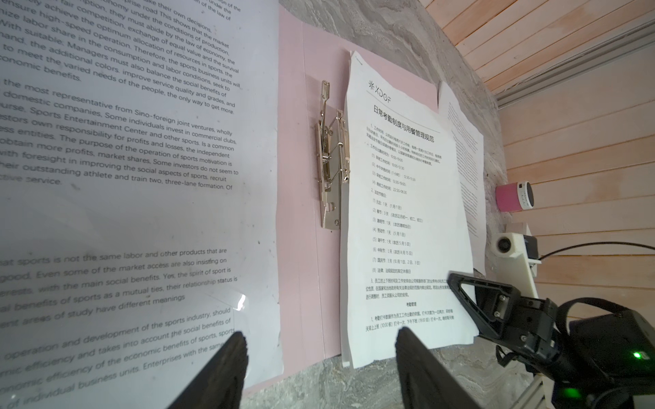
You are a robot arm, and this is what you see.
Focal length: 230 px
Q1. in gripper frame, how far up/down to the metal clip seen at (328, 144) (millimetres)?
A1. Move the gripper 42 millimetres up.

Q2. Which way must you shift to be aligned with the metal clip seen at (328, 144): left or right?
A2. The metal clip seen at (328, 144)? right.

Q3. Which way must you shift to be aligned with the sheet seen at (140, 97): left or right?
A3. The sheet seen at (140, 97)? left.

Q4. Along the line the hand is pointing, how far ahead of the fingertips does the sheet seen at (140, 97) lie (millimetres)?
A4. Something like 98 millimetres.

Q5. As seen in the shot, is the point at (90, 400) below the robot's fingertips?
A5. Yes.

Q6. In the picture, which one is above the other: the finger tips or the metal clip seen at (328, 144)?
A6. The metal clip seen at (328, 144) appears above the finger tips in the picture.

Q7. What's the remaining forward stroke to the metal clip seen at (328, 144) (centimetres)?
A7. It's 16 centimetres.

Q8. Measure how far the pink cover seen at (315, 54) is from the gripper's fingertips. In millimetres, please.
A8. 251 millimetres away.

